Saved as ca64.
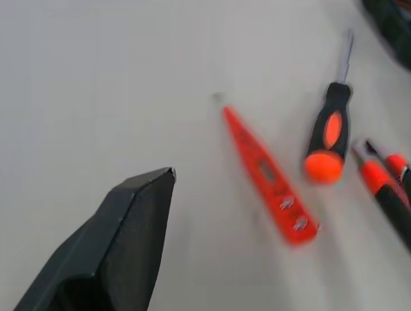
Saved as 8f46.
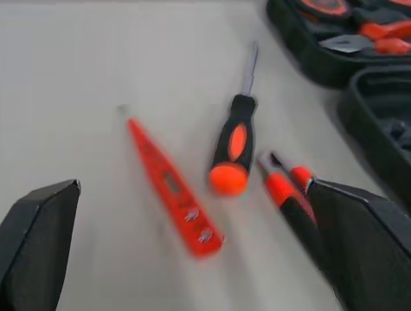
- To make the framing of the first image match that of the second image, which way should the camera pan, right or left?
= right
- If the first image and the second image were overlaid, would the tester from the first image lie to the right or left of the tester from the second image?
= right
